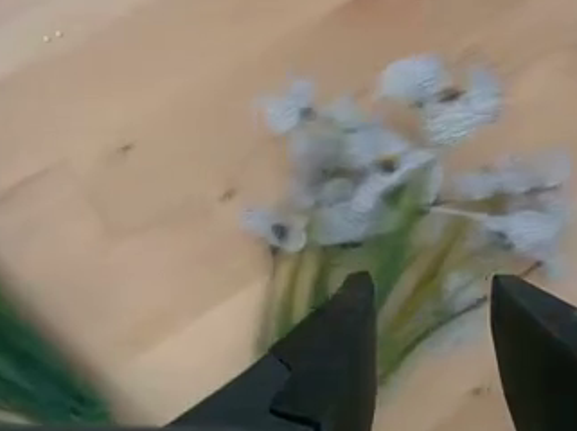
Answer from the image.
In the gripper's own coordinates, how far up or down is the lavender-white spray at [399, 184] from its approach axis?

down by 2.9 cm

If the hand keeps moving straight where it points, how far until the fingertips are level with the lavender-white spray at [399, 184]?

approximately 16.9 cm

